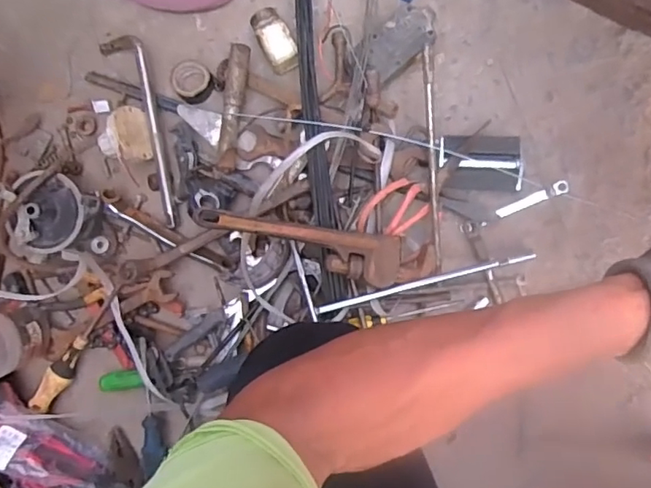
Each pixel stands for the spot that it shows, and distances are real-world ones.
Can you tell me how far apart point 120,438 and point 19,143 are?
0.41 meters

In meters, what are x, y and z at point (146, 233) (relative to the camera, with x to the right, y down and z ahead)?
(-0.233, -0.014, 0.709)

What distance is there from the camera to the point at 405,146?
2.225ft

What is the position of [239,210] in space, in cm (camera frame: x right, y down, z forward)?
(-10.9, -4.3, 69.0)

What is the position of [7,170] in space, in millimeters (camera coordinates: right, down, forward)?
(-419, -97, 719)

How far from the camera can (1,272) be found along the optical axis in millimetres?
713

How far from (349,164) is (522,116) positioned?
0.780 feet

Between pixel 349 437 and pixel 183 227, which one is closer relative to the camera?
pixel 349 437

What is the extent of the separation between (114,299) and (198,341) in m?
0.12

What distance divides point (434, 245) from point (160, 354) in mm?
364

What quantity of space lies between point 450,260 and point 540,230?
4.67 inches

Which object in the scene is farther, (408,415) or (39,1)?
(39,1)

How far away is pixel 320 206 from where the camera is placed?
2.147 feet

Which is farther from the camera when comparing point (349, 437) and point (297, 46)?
point (297, 46)

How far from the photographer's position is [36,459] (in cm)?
64.3

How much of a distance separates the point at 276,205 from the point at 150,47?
0.28 meters

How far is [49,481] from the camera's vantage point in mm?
643

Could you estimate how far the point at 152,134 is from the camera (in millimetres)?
699

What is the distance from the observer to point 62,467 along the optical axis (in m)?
0.66

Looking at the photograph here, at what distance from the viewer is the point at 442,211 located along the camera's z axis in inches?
27.27

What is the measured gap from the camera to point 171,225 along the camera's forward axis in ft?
2.29
